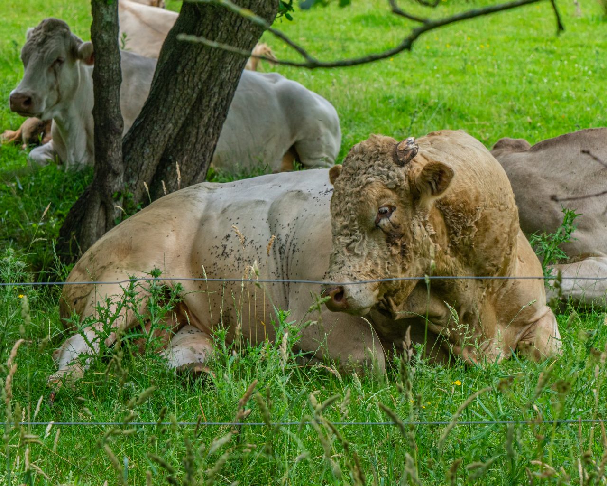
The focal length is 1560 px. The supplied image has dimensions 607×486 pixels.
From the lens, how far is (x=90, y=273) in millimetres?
9711

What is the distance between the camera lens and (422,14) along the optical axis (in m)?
25.9

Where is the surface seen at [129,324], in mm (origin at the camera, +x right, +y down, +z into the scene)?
(-1018, 475, 9125)

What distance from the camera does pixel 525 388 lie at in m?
6.05

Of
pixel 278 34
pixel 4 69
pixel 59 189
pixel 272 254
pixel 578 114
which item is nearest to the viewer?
pixel 278 34

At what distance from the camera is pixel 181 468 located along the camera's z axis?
20.1ft

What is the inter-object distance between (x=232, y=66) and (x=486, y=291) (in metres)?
4.46

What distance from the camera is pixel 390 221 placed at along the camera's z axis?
7273 mm

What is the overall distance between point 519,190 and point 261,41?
720 inches

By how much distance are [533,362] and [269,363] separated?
1.82 meters

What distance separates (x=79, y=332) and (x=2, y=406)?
606 millimetres

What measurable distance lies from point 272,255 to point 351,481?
3744mm

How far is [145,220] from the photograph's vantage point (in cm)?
1007

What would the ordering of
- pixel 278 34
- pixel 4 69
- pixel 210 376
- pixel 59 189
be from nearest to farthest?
pixel 278 34 → pixel 210 376 → pixel 59 189 → pixel 4 69

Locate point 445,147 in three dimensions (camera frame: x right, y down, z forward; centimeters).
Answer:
(73, -49, 809)

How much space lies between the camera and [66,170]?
1541cm

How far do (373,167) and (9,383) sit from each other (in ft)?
10.6

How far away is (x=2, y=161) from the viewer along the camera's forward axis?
17156 mm

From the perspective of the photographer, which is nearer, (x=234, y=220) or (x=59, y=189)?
(x=234, y=220)

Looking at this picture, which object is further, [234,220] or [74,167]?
[74,167]

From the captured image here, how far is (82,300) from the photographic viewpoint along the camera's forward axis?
950 cm

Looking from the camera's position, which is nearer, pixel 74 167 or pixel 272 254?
pixel 272 254

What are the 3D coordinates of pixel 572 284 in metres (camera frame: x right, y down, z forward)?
(1.70, 0.26, 9.91)
